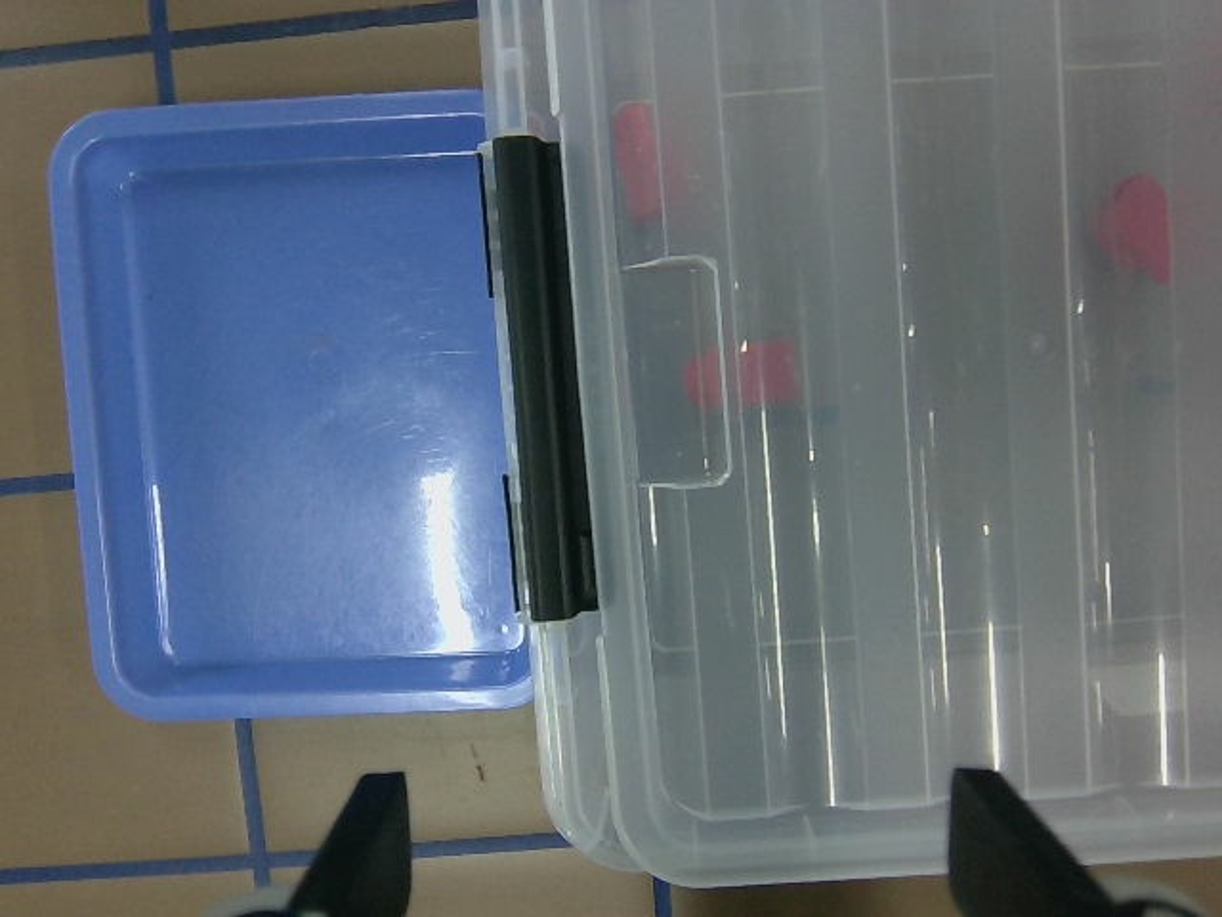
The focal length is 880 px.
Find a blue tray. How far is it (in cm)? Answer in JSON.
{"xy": [277, 306], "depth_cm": 50.0}
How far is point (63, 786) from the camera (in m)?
0.524
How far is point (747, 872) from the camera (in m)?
0.334
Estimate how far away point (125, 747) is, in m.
0.521
